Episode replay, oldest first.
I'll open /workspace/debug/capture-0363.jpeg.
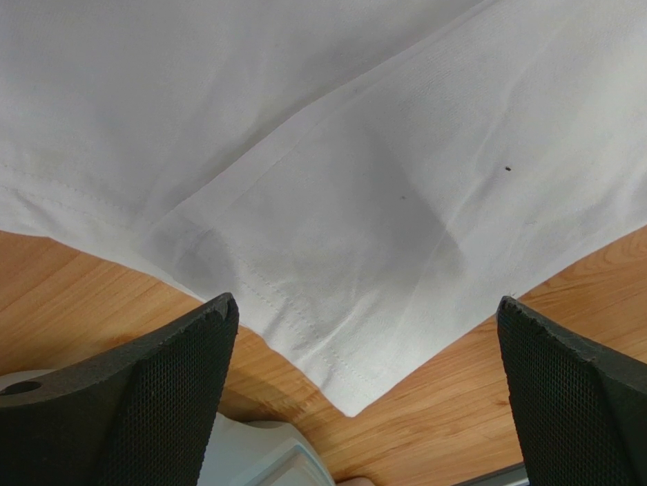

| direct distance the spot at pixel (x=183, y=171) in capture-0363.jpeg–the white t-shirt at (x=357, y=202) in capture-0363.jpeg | 5.7 cm. |
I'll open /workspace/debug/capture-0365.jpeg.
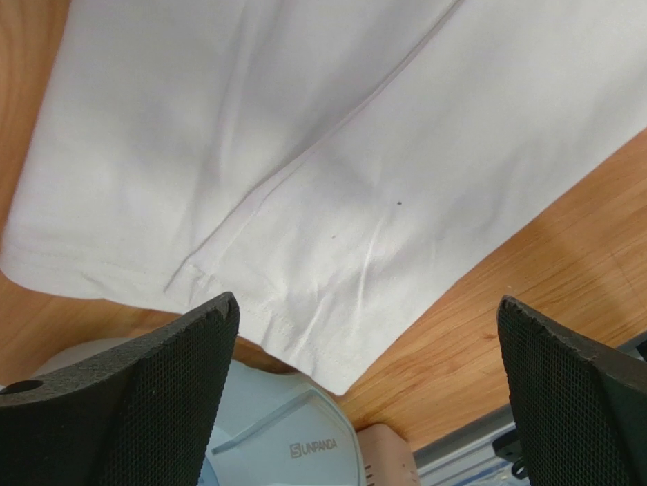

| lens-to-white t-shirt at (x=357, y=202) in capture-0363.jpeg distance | 15.5 cm. |
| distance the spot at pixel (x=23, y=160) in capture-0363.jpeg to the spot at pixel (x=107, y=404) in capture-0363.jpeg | 10.0 cm. |
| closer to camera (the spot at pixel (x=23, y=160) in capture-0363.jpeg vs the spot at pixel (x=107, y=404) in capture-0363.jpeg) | The spot at pixel (x=107, y=404) in capture-0363.jpeg. |
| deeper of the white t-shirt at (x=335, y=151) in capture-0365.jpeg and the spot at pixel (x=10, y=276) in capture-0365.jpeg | The spot at pixel (x=10, y=276) in capture-0365.jpeg. |
